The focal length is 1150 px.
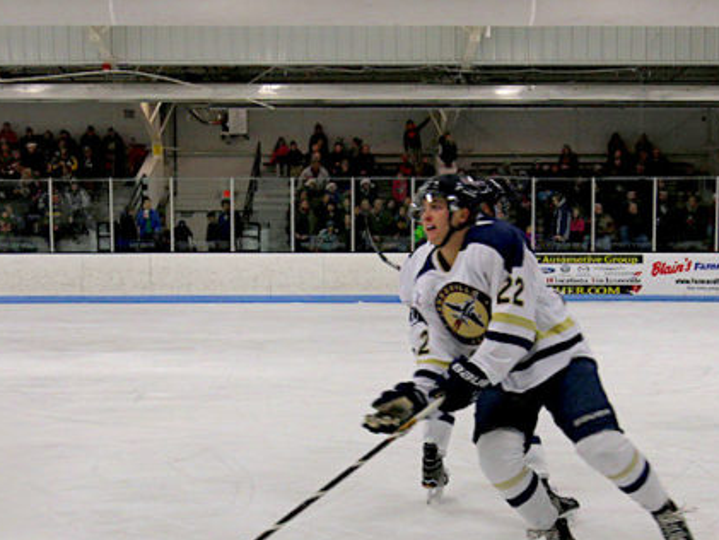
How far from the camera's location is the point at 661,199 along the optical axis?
56.1ft

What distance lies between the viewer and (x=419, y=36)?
55.5 feet

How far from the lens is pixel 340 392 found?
7306 millimetres

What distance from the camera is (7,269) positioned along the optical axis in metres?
16.9

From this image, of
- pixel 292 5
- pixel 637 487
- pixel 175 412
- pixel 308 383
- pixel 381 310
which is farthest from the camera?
pixel 381 310

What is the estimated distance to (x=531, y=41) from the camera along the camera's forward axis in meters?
16.8

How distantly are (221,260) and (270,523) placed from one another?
13.2m

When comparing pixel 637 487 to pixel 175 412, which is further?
pixel 175 412

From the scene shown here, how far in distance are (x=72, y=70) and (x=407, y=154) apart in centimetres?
627

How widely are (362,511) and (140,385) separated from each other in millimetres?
3775

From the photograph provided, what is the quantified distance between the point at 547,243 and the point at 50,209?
735 cm

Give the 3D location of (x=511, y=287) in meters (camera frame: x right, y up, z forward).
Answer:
(0.42, -0.05, 3.19)

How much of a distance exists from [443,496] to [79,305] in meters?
12.4

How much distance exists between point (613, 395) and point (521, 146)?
1554cm

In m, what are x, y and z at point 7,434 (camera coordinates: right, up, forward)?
(-1.79, -0.84, 5.80)

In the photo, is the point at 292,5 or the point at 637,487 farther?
the point at 292,5

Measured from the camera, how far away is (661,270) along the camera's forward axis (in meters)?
16.9

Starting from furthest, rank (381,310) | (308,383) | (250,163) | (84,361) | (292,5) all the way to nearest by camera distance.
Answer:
(250,163)
(381,310)
(292,5)
(84,361)
(308,383)

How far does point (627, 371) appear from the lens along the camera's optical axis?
834cm

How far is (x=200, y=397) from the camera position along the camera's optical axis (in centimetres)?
713

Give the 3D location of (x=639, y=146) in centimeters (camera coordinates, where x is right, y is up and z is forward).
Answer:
(510, 222, 2127)

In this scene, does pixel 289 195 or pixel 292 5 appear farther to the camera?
pixel 289 195

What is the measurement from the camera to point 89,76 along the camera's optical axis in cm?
1804
